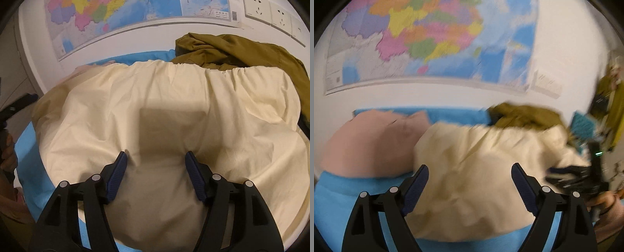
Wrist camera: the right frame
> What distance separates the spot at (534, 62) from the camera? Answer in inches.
Roughly 16.4 inches.
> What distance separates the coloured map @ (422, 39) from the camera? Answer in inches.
Roughly 11.0 inches.
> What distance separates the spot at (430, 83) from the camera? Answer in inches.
Roughly 15.1 inches.
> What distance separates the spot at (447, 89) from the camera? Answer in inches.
Roughly 16.3 inches.
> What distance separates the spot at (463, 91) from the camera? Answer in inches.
Roughly 17.1 inches.
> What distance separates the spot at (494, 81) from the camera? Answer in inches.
Roughly 17.3 inches.
